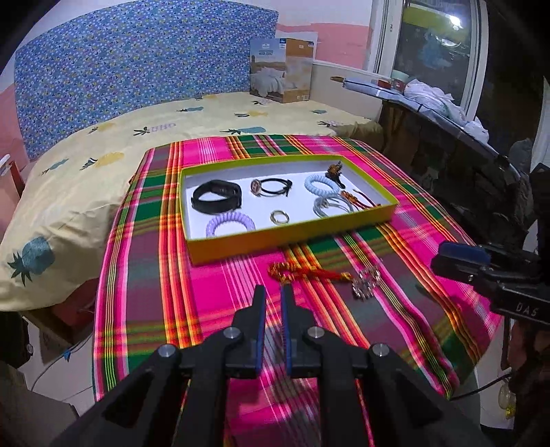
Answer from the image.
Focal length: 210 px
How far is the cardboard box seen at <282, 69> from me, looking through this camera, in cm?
111.0 cm
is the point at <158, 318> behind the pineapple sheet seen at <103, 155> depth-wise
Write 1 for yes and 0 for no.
0
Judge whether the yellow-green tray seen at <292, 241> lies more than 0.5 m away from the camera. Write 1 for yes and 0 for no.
0
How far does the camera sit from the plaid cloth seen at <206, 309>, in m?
0.167 m
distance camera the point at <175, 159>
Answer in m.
0.359 m
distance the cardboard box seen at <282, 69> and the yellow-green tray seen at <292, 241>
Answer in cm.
144.5 cm
